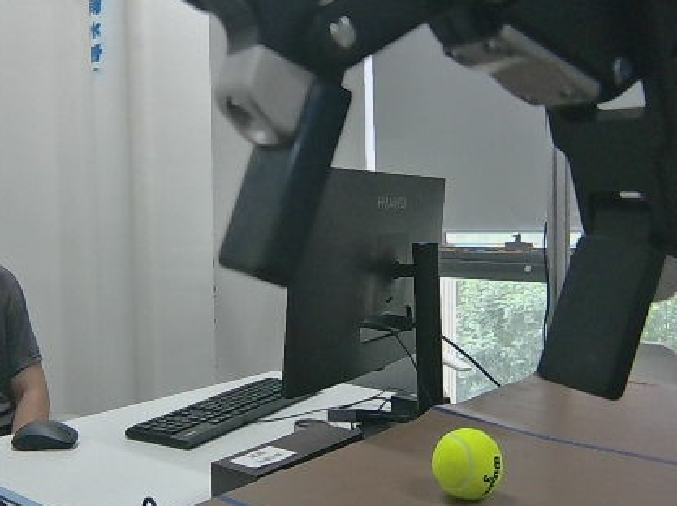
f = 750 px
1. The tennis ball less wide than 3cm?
no
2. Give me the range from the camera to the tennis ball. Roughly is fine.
73cm
